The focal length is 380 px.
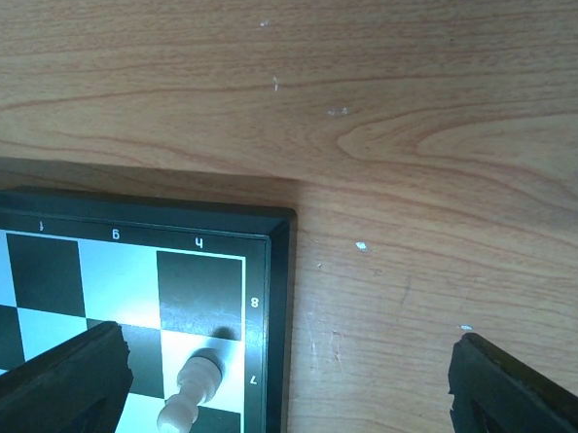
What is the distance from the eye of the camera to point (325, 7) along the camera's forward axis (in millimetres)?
120

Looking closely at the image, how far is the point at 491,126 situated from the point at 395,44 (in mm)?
40

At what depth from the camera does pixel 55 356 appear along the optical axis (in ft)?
0.229

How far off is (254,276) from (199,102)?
64mm

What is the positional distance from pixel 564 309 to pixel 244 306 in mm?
110

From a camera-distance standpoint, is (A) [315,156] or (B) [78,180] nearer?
(A) [315,156]

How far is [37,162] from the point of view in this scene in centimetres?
15.4

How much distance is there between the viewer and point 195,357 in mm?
142

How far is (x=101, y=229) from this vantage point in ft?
0.447

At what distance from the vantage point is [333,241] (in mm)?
139

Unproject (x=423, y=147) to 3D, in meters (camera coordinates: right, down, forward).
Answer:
(0.044, -0.023, 0.125)

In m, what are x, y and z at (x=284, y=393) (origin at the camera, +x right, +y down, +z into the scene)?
(-0.002, 0.069, 0.148)

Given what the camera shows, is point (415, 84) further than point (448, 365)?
No

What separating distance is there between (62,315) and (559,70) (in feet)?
0.633

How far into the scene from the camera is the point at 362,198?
13.3cm

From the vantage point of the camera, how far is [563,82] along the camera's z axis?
11.3 cm

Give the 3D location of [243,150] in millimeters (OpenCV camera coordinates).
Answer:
(-16, -24, 136)

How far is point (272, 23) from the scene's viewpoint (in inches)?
4.88

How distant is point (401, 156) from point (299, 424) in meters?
0.119

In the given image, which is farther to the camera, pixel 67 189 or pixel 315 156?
pixel 67 189

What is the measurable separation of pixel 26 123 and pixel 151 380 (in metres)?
0.114
